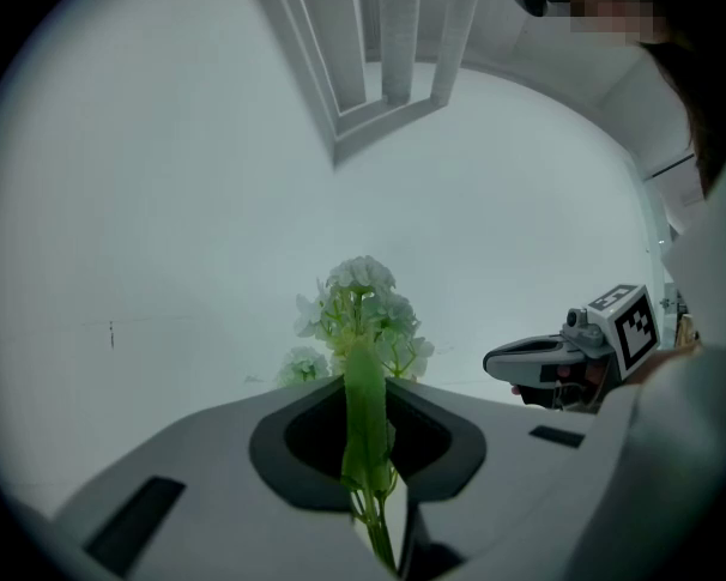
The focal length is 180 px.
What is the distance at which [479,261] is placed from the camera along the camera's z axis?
0.59 m

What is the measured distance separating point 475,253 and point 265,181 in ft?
2.20

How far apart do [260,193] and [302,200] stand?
0.555 feet

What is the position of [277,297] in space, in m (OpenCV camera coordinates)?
(-0.172, 0.014, 0.342)

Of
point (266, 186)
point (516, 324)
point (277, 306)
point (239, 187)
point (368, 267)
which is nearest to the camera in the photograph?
point (368, 267)

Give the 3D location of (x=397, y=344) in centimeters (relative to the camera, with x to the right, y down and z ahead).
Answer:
(2.5, 4.0, 13.0)

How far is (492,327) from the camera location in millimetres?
569

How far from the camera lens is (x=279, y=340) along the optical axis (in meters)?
0.34

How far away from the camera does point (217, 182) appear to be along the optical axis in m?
0.18

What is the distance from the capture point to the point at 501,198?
592 mm

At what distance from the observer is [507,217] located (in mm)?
586

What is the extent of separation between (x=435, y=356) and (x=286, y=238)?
0.59 m

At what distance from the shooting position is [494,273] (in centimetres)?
58.1

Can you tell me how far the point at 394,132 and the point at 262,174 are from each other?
2.340 ft

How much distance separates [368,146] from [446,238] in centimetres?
51.7

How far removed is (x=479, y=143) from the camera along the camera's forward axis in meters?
0.61

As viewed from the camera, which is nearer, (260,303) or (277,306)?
(260,303)

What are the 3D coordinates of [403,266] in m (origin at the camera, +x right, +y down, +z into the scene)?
(0.140, -0.084, 0.619)

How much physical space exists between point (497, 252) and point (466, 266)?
5.90 inches

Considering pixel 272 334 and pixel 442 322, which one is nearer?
pixel 272 334

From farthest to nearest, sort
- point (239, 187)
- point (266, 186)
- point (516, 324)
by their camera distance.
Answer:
point (516, 324)
point (266, 186)
point (239, 187)

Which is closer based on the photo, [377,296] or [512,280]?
[377,296]

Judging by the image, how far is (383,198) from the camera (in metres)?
0.64
